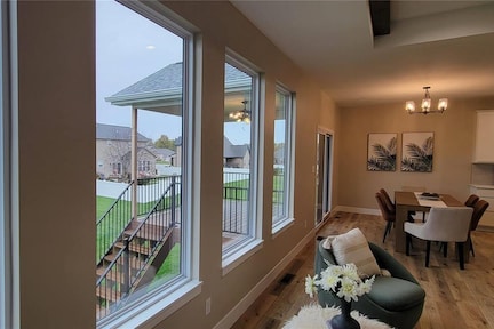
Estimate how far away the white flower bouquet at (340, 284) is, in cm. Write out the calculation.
Opposite edges: (305, 277), (372, 285)
True size ~ 30.6 cm
Apparent size = sqrt((372 - 305)**2 + (285 - 277)**2) = 67 px
Focal length ~ 320 px
Depth = focal length * true size / apparent size = 320 * 30.6 / 67 = 146.1 cm
